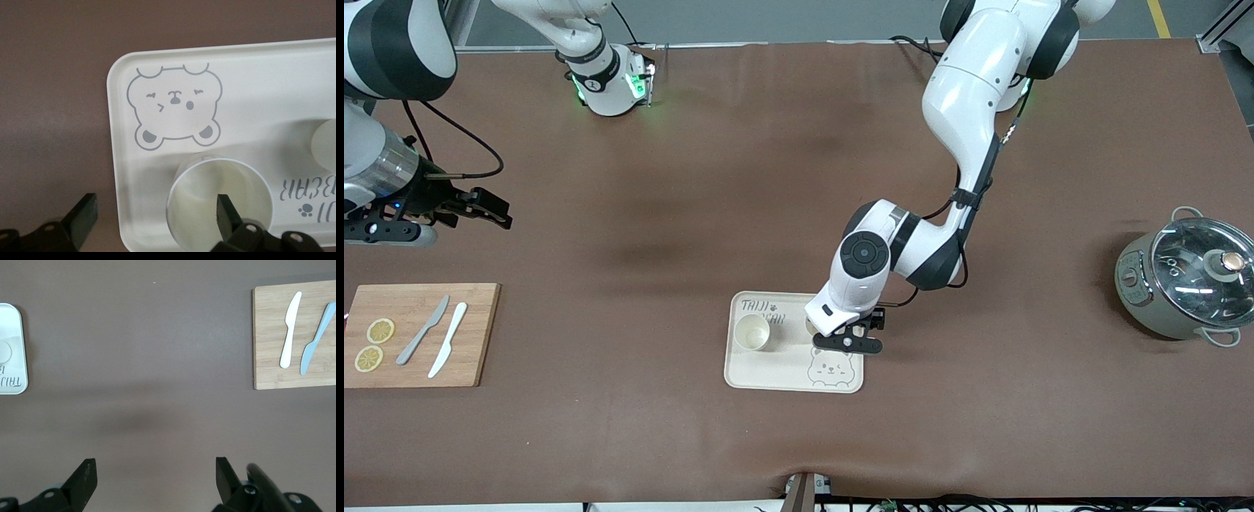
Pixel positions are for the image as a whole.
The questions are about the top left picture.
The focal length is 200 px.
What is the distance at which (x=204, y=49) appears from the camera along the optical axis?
214 mm

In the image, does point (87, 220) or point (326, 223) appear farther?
point (326, 223)

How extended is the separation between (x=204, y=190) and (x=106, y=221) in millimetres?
116

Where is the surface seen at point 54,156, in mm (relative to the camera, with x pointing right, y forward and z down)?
(-130, 227, 32)

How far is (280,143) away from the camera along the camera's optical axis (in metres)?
0.224

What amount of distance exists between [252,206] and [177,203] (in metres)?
0.069

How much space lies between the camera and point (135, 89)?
221 millimetres

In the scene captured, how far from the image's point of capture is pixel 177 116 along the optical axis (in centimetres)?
22.3

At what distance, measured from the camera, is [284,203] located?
0.227m

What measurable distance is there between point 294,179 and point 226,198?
0.132m

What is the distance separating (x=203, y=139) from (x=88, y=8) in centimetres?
19.0

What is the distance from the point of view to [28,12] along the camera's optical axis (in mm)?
221

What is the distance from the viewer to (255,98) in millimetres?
222

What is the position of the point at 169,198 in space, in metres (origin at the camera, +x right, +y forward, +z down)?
(0.000, 0.156, 0.054)

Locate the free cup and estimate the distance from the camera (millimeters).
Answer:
(326, 144), 196 millimeters

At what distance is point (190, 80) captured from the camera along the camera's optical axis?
0.221 m

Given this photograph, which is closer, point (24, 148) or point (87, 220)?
point (87, 220)
